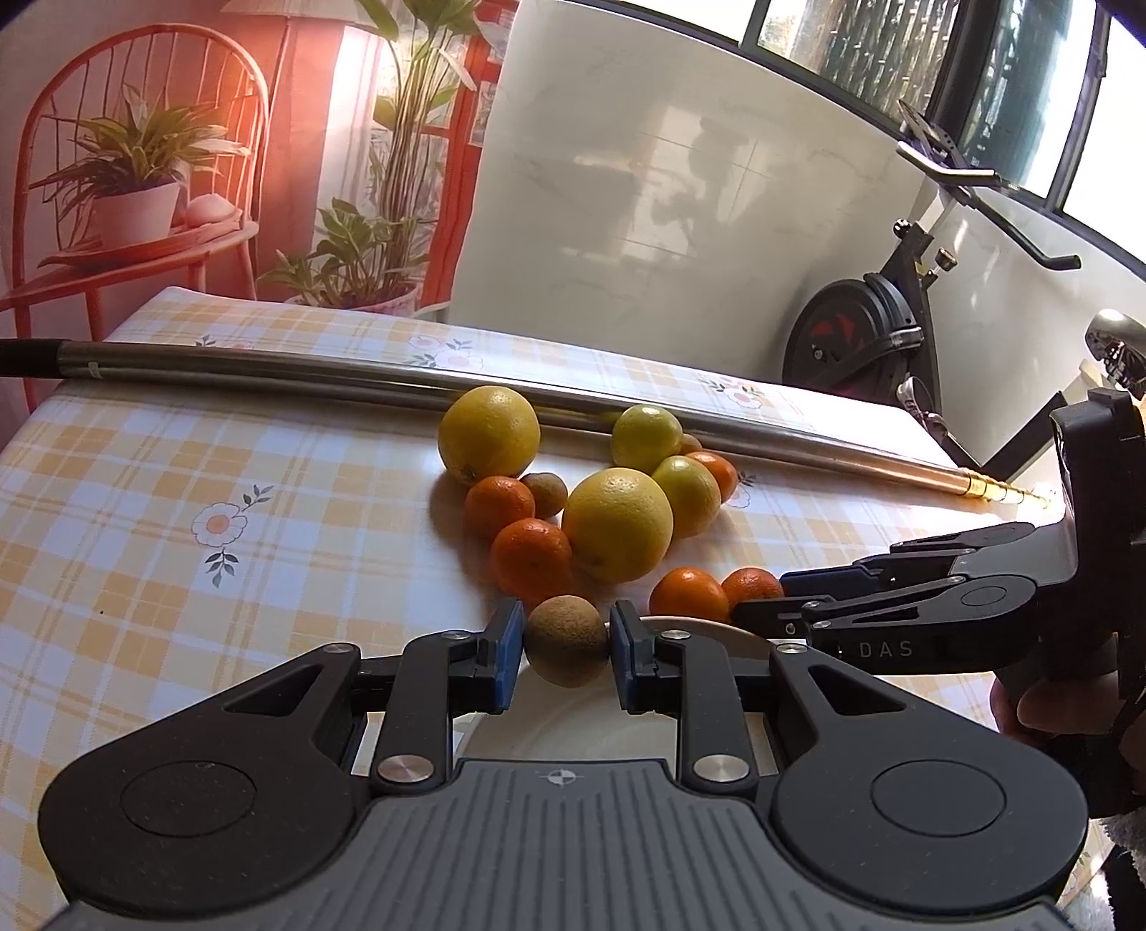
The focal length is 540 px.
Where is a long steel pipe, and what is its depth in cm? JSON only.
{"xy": [152, 363], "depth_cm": 28.6}
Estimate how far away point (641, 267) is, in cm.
139.7
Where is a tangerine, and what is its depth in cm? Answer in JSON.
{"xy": [690, 593], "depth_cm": 24.6}
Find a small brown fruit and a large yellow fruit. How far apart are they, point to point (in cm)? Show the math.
Small brown fruit: pixel (566, 638), depth ≈ 13.6 cm
Large yellow fruit: pixel (618, 515), depth ≈ 25.0 cm
Difference in the image plane ≈ 3.6 cm
Depth difference = 25.0 - 13.6 = 11.4 cm
Straight-line distance = sqrt(difference in the image plane^2 + depth difference^2) = sqrt(3.6^2 + 11.4^2) = 12.0 cm
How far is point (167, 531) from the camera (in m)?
0.219
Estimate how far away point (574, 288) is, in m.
1.414
